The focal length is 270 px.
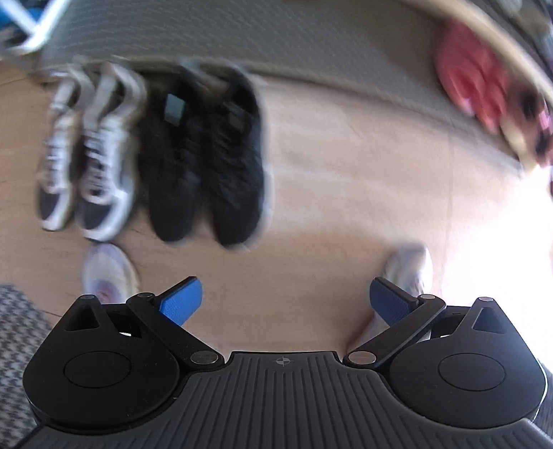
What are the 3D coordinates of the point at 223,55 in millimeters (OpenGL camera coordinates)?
(-81, 253, -338)

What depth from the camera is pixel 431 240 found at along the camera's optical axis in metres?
0.489

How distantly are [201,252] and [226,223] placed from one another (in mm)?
77

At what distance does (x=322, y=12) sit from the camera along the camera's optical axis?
0.359 metres

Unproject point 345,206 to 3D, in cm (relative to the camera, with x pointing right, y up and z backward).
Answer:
(11.7, 3.1, -44.3)

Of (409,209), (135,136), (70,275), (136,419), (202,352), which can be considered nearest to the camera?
(136,419)

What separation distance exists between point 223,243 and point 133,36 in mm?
370

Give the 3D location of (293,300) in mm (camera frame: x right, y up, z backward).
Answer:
(28, -127, -436)

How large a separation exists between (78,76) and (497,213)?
93.4 cm

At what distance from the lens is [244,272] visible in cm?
41.8

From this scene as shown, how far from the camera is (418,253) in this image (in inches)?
17.31

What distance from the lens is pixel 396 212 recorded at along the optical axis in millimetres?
465

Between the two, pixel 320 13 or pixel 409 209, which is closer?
pixel 320 13

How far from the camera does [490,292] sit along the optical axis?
55.4 cm

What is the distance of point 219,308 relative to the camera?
0.414m

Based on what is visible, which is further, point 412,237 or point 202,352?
point 412,237

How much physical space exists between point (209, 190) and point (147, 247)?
145 millimetres

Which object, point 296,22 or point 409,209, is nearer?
point 296,22

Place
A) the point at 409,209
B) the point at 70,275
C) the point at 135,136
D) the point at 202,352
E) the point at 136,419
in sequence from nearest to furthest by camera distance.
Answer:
the point at 136,419 < the point at 202,352 < the point at 135,136 < the point at 70,275 < the point at 409,209

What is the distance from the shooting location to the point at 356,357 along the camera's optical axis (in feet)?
0.204

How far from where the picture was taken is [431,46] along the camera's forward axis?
1.331 feet

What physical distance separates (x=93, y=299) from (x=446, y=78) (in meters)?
0.597

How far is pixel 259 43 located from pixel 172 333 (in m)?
0.417
